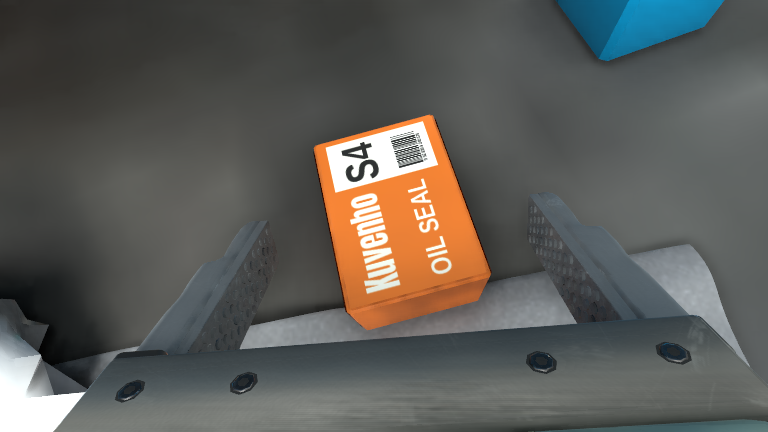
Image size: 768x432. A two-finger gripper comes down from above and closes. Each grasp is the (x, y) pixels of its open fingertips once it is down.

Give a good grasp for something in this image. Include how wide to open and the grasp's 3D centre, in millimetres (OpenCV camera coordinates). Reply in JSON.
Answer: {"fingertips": [[318, 254], [481, 210]], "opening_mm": 73, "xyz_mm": [7, 7, 176]}

